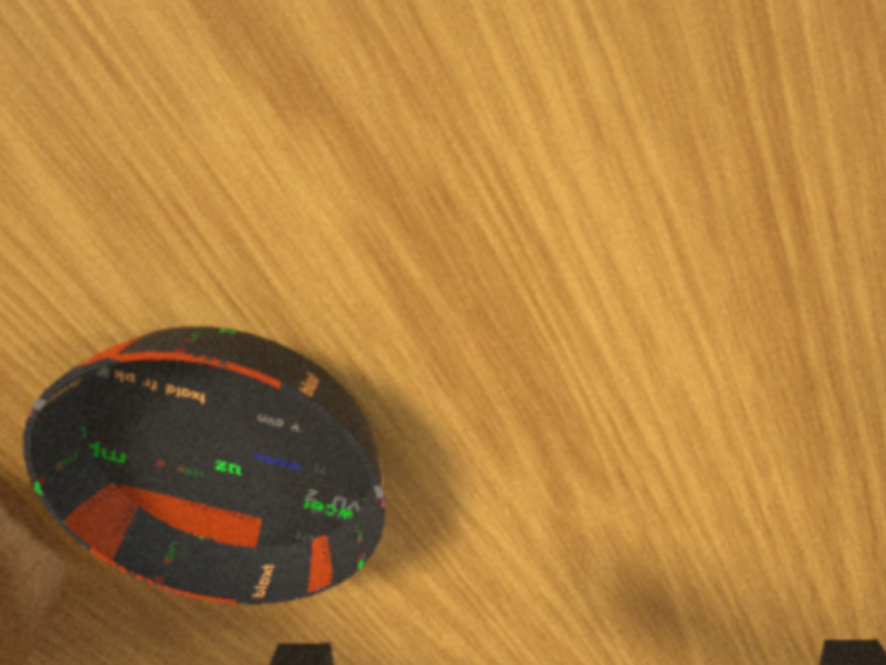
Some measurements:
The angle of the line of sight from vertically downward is 33 deg.
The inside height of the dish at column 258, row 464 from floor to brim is 0.4 inches.
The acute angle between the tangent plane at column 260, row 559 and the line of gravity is 18 deg.
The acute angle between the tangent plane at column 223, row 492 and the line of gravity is 90 deg.
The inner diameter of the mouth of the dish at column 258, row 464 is 2.3 inches.
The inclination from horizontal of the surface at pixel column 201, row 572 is 76 deg.
